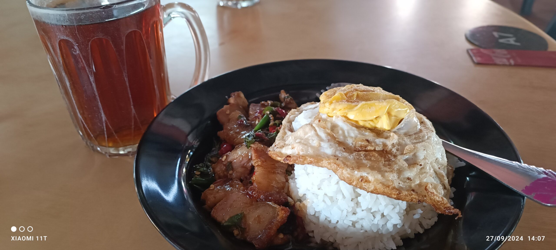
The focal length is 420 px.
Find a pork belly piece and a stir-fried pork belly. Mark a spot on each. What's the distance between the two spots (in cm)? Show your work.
Pork belly piece: pixel (251, 217), depth ≈ 23.2 cm
Stir-fried pork belly: pixel (267, 176), depth ≈ 25.1 cm
Gap in the image plane ≈ 2.2 cm
Depth gap = 25.1 - 23.2 = 1.9 cm
Distance = √(gap in the image plane² + depth gap²) = √(2.2² + 1.9²) = 2.9 cm
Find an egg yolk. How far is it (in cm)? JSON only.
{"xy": [365, 109], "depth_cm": 21.6}
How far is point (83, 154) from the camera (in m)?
0.288
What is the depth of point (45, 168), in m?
0.275
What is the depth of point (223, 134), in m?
0.289
